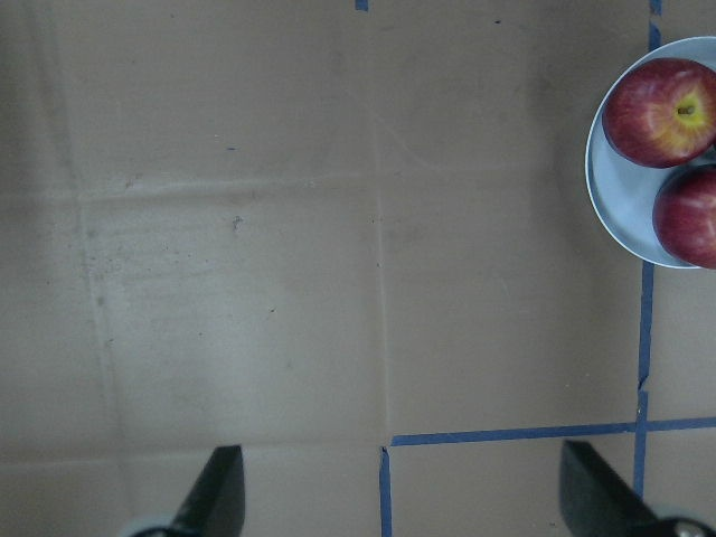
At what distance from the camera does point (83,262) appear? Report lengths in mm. The camera is separated from point (83,262) by 439mm.
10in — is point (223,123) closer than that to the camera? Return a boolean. false
